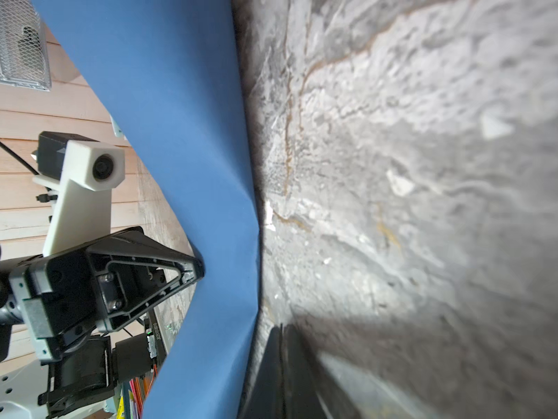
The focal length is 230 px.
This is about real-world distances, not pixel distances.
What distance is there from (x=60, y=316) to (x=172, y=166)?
0.124 meters

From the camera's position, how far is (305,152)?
0.270 ft

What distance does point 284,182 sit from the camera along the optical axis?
0.306ft

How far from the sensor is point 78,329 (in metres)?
0.174

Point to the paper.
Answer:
[195, 145]

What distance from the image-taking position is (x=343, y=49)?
0.066m

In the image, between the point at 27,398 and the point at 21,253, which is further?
the point at 21,253

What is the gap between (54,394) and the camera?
1.061ft

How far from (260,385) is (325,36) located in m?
0.097

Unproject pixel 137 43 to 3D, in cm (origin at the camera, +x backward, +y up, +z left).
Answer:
(-9.5, 6.2, 5.6)

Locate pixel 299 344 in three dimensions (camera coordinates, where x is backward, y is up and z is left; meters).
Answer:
(-0.081, -0.043, -0.007)

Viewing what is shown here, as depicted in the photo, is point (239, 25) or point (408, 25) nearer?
point (408, 25)

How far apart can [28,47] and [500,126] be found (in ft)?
2.094

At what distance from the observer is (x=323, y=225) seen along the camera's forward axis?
7.8cm

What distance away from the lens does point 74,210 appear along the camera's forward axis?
176 mm

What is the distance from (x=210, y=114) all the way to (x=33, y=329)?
0.175m

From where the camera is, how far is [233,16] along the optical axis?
11.4 cm

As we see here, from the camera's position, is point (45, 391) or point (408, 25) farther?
point (45, 391)
